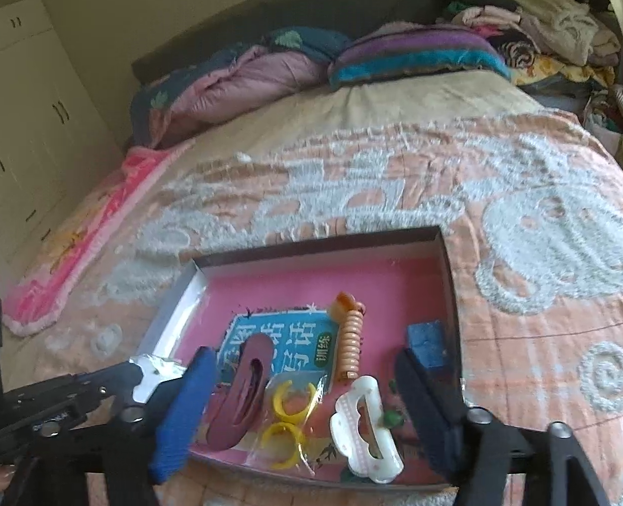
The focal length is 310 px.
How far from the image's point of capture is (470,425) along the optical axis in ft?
0.218

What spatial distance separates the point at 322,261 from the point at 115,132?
9.562 feet

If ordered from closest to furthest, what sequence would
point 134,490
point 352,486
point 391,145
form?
point 134,490 < point 352,486 < point 391,145

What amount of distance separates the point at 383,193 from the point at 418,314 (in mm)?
213

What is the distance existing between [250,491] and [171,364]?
0.408 feet

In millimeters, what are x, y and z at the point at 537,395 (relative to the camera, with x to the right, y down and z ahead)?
(165, 99, 161)

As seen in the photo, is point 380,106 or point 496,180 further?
point 380,106

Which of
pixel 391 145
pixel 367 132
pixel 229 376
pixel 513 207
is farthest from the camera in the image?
pixel 367 132

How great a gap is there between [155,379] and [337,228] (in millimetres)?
257

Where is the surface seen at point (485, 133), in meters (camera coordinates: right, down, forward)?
(0.307, -0.216, 0.457)

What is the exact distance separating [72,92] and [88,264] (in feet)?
8.149

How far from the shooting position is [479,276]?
10.22 inches

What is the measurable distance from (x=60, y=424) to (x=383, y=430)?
0.203m

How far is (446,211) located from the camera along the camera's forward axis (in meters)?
0.343

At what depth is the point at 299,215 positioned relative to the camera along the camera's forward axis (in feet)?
1.438

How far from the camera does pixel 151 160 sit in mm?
967

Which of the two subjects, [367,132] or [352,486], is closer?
[352,486]

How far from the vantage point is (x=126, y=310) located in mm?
406

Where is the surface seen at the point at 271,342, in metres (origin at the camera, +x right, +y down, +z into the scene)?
(-0.036, 0.080, 0.267)

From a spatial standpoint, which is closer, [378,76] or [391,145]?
[391,145]

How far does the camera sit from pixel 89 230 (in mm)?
745

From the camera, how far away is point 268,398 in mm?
223

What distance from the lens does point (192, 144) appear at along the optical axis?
3.636 feet
